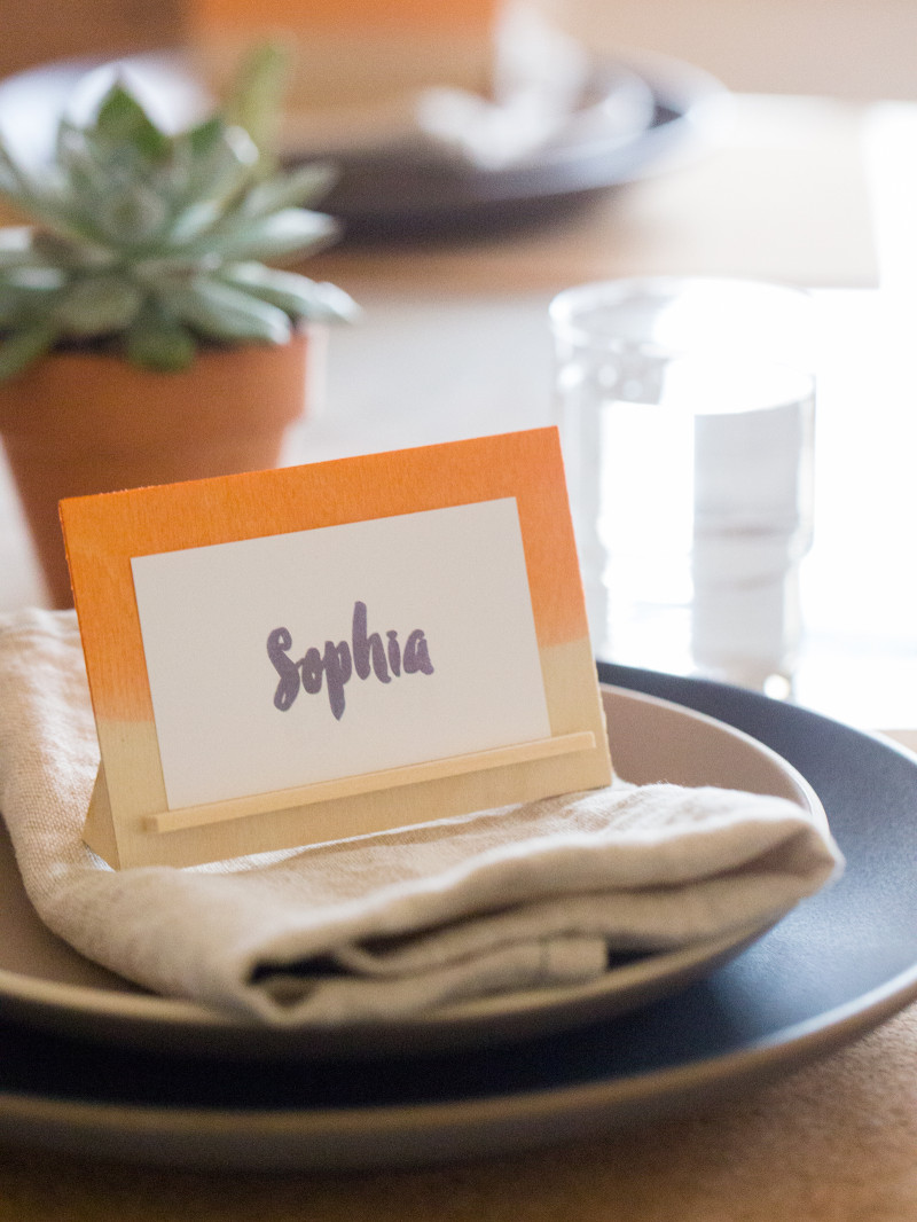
The drinking glass at (690,470) sits 61 cm from the camera.
The green succulent leaf at (267,236) sits 63 cm from the camera.
The place card at (330,649) sits 43 cm from the camera.
The spot at (789,527) sits 62 cm from the camera.
The spot at (205,955) sits 37 cm from the camera.
The spot at (470,888) sits 38 cm from the camera.
